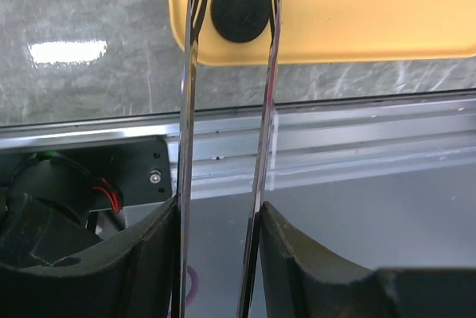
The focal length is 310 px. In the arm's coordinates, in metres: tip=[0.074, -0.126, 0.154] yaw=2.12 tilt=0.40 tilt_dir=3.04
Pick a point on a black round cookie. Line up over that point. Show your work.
Black round cookie: pixel (241, 6)
Going straight down, the gripper lands at: (184, 98)
Offset right in the picture ~ 0.045 m
Offset up in the picture ~ 0.073 m
Picture right, in the arm's axes = (cos(yaw), sin(yaw)) = (cos(2.12), sin(2.12)) = (-0.522, 0.853)
Picture up, in the arm's axes = (-sin(yaw), cos(yaw)) = (-0.853, -0.522)
Move = offset right * picture right + offset up * picture up = 0.045 * (-0.522, 0.853) + 0.073 * (-0.853, -0.522) = (-0.086, 0.000) m
Goal = tip + move = (0.074, -0.126) + (-0.086, 0.000) = (-0.012, -0.126) m
Distance to move = sqrt((-0.086)**2 + 0.000**2) = 0.086 m
Lined up before moving (within 0.02 m)? 0.086 >= 0.02, so no
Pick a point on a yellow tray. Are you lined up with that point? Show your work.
Yellow tray: pixel (338, 18)
Going straight down, the gripper lands at: (184, 98)
Offset right in the picture ~ 0.131 m
Offset up in the picture ~ 0.063 m
Picture right, in the arm's axes = (cos(yaw), sin(yaw)) = (cos(2.12), sin(2.12)) = (-0.522, 0.853)
Picture up, in the arm's axes = (-sin(yaw), cos(yaw)) = (-0.853, -0.522)
Move = offset right * picture right + offset up * picture up = 0.131 * (-0.522, 0.853) + 0.063 * (-0.853, -0.522) = (-0.122, 0.079) m
Goal = tip + move = (0.074, -0.126) + (-0.122, 0.079) = (-0.048, -0.047) m
Distance to move = sqrt((-0.122)**2 + 0.079**2) = 0.145 m
Lined up (within 0.02 m)? 0.145 >= 0.02, so no
